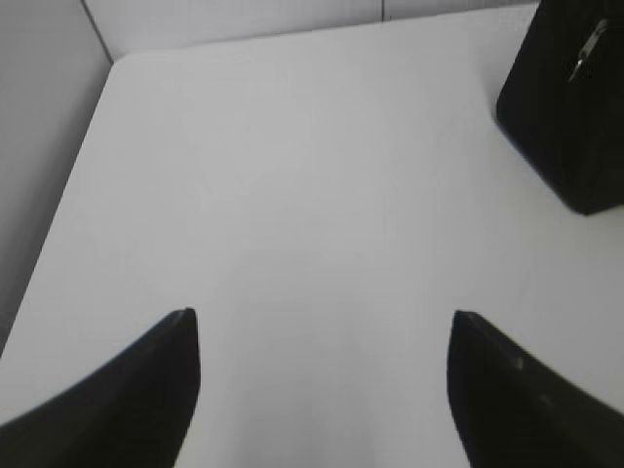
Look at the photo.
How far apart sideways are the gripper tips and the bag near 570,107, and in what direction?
right: 7.2 inches
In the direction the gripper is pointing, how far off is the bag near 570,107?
about 10.2 inches
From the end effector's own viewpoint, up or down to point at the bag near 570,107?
up
